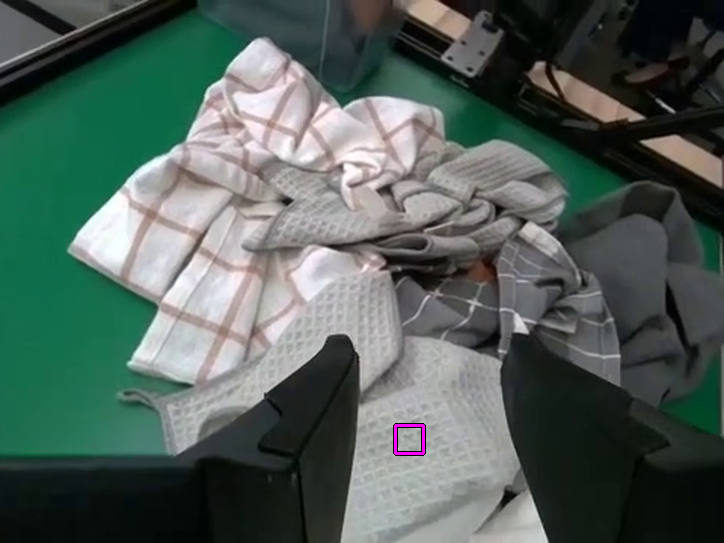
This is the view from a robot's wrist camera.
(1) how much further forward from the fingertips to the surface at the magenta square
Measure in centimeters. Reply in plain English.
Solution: Counting only the direction the gripper points, the surface at the magenta square is ahead of the jaw tips by 13 centimetres.
